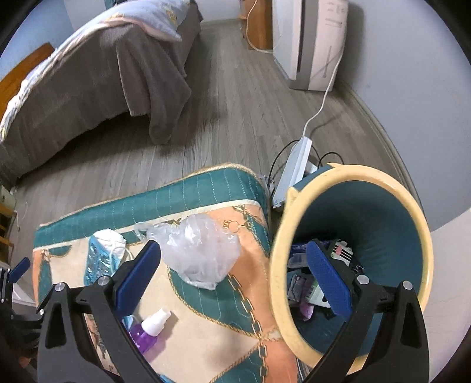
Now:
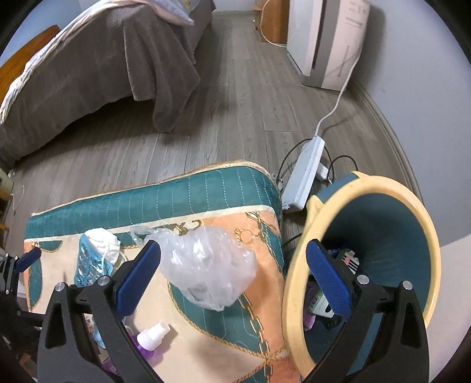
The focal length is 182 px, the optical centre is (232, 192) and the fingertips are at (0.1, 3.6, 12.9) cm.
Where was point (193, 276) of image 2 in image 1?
[186, 257]
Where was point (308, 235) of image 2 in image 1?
[284, 222]
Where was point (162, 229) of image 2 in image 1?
[161, 224]
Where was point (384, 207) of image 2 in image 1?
[367, 194]
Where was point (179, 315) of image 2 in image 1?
[179, 301]
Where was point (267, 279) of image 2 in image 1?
[254, 263]
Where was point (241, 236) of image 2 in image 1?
[229, 226]
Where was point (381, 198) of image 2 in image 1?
[360, 185]
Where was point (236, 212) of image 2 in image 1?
[224, 206]
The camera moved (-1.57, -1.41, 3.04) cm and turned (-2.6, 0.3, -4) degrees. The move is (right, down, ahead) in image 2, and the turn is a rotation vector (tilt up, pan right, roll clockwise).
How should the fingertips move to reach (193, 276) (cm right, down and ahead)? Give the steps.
Match in image 1: (186, 257)
Lens distortion: too large to triangulate
Depth by eye ≈ 11.9 cm
Right of the camera ≈ -2.9 cm
Down from the camera ≈ 6.1 cm
From the fingertips = (right, down, depth) - fingertips = (-2.9, 6.1, 11.9) - (0.1, 3.6, 12.9) = (-3.0, 2.5, -1.0) cm
Would the fingertips close on that exact spot? no
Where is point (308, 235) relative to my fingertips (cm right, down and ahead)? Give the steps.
Match in image 1: (284, 222)
Lens distortion: too large to triangulate
Depth by eye ≈ 14.2 cm
Right of the camera ≈ 6.5 cm
Down from the camera ≈ 3.7 cm
From the fingertips = (right, down, depth) - fingertips = (6.5, 3.7, 14.2) - (0.1, 3.6, 12.9) = (6.4, 0.1, 1.3) cm
Would the fingertips close on that exact spot? no
